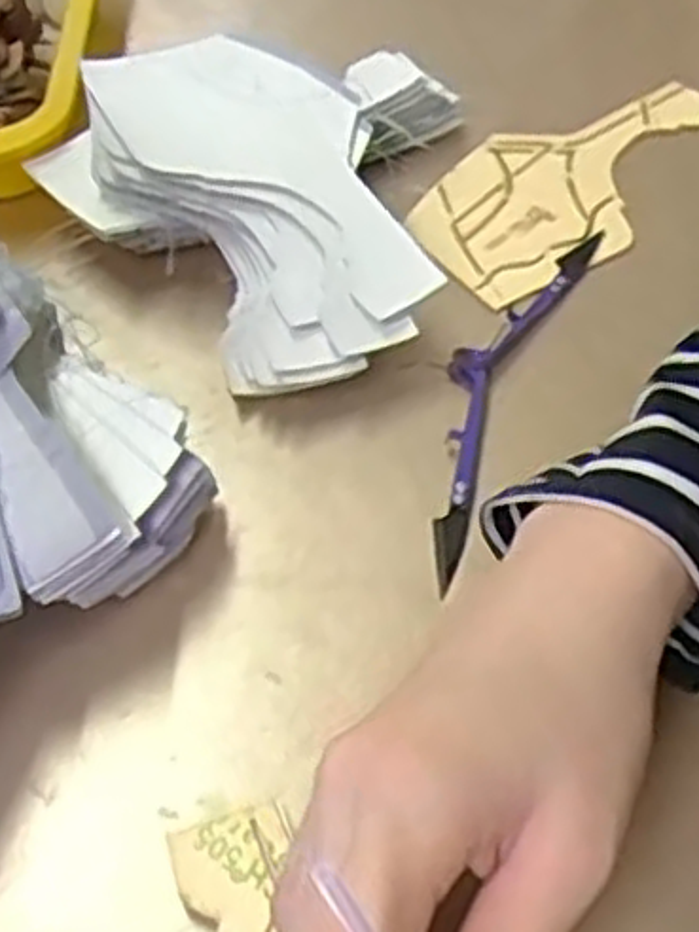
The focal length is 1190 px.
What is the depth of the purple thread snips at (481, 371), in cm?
43.1
